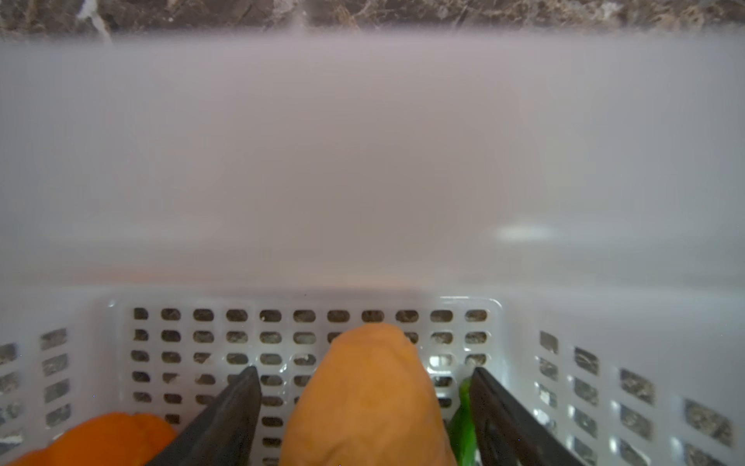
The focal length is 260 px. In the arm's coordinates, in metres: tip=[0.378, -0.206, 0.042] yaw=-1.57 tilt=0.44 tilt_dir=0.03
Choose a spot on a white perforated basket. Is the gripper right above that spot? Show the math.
White perforated basket: pixel (505, 204)
Where the gripper would land: (360, 383)
Error right in the picture ≈ 0.068 m
Error up in the picture ≈ 0.061 m
Picture right, in the arm's axes = (cos(yaw), sin(yaw)) = (cos(-1.57), sin(-1.57)) = (0.001, -1.000)
Picture up, in the arm's axes = (-sin(yaw), cos(yaw)) = (1.000, 0.001)
Move = error right * picture right + error up * picture up = 0.068 * (0.001, -1.000) + 0.061 * (1.000, 0.001) = (0.061, -0.068) m
New position = tip + move = (0.378, -0.206) + (0.061, -0.068) = (0.439, -0.274) m
Distance to move = sqrt(0.061^2 + (-0.068)^2) = 0.091 m
Lined up (within 0.02 m)? 0.091 >= 0.02, so no
